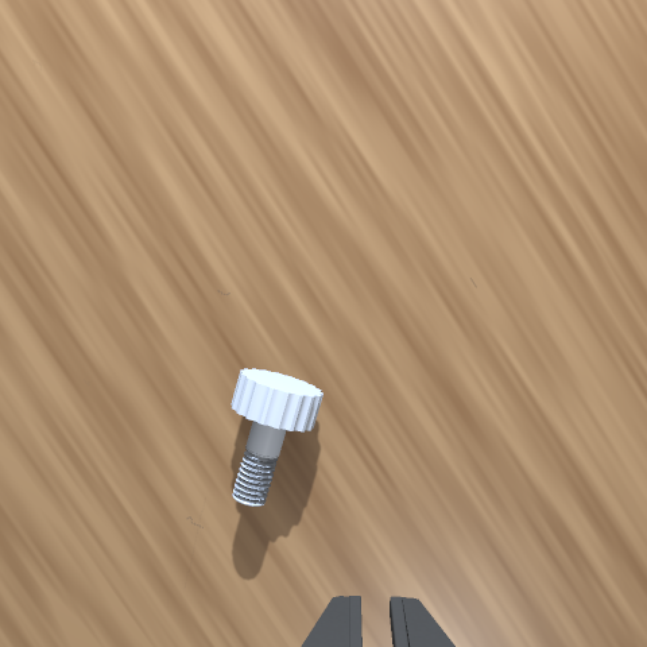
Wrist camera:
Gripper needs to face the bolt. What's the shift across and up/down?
left 1.0 inches, up 0.9 inches
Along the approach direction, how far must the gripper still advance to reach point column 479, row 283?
about 3.0 inches
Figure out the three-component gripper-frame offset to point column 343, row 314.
left 0.3 inches, up 1.9 inches, forward 3.0 inches
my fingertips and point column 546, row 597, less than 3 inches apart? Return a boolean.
false
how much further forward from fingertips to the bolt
about 2.0 inches
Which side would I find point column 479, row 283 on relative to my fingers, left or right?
right
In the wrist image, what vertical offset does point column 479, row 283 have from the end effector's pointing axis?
up 2.2 inches
